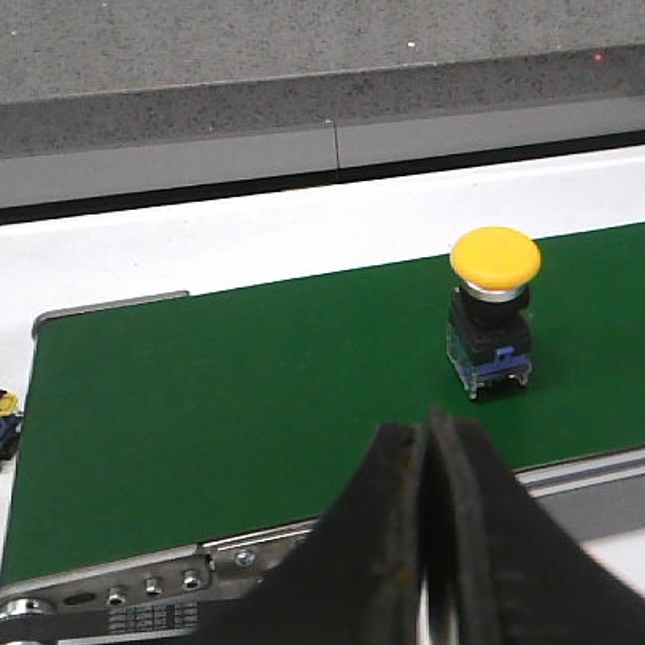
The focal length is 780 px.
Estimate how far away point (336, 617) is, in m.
0.066
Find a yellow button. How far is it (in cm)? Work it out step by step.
Location: (496, 258)
Opposite edges: (450, 258), (540, 258)
Size in the image = 540 - 450 = 90 px
Actual size ≈ 3.6 cm
Depth = focal length * actual size / size in the image = 780 * 3.6 / 90 = 31.2 cm
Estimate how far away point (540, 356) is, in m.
0.385
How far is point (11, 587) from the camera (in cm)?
29.7
